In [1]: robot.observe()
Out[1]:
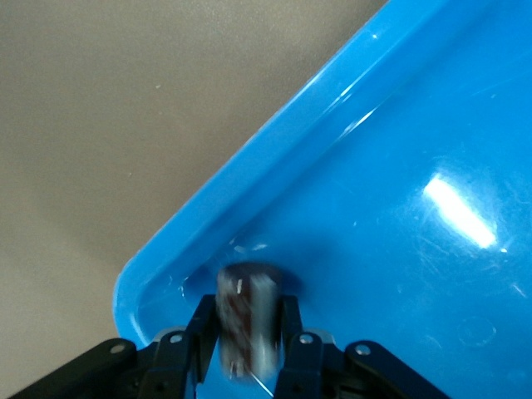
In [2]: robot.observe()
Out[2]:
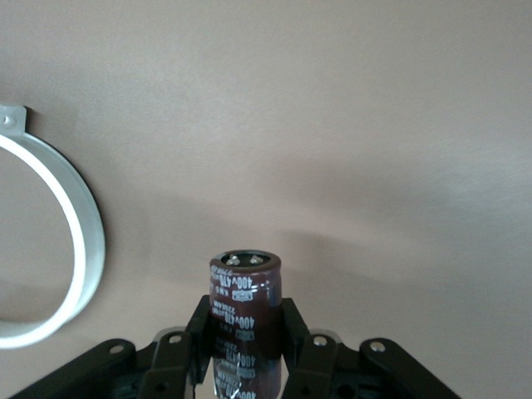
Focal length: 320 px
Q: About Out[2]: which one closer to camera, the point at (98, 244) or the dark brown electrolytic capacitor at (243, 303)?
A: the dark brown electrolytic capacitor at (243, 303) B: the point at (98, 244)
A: A: the dark brown electrolytic capacitor at (243, 303)
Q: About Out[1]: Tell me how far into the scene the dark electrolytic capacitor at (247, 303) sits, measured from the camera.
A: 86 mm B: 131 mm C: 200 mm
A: B: 131 mm
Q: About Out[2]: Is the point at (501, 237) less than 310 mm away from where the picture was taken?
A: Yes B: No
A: A: Yes
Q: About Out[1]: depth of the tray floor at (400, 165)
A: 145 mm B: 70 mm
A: A: 145 mm
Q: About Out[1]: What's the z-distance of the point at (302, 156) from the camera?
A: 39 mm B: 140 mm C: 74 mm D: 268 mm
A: B: 140 mm
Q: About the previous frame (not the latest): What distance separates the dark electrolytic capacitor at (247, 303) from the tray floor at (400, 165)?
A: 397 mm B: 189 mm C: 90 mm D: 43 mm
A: C: 90 mm
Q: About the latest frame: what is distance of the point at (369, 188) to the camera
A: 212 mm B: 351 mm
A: A: 212 mm
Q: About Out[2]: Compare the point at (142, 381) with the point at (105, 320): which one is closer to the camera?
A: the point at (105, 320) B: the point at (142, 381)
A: B: the point at (142, 381)
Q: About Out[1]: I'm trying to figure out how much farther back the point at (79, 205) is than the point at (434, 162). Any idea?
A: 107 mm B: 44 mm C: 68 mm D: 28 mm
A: B: 44 mm
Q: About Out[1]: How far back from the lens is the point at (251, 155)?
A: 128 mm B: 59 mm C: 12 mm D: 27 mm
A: A: 128 mm
